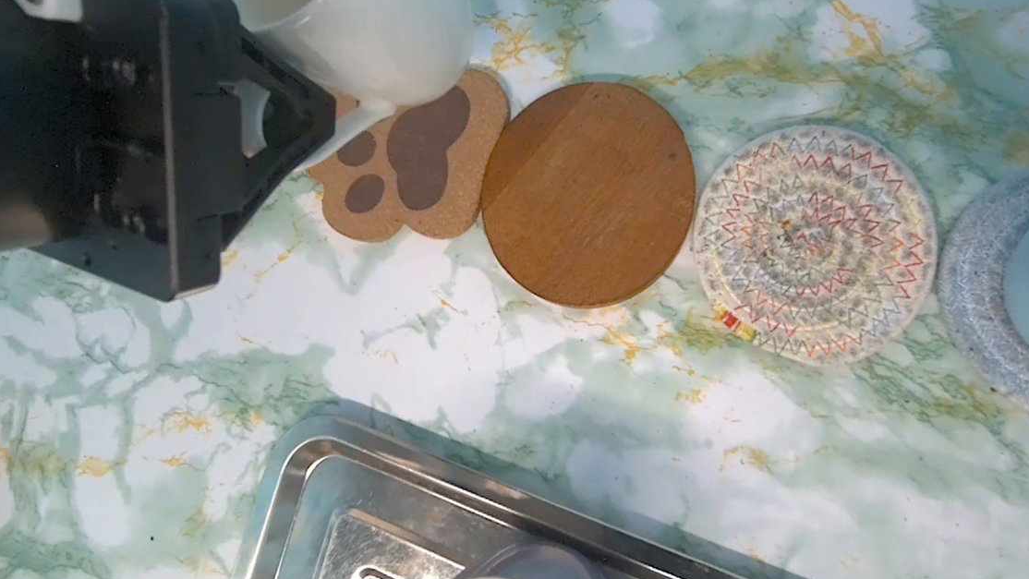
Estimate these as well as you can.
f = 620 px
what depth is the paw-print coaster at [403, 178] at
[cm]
34.6 centimeters.
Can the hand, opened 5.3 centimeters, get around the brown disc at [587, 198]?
No.
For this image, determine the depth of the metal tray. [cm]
32.4 centimeters.
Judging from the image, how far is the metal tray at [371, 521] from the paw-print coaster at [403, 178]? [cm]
17.3 centimeters.
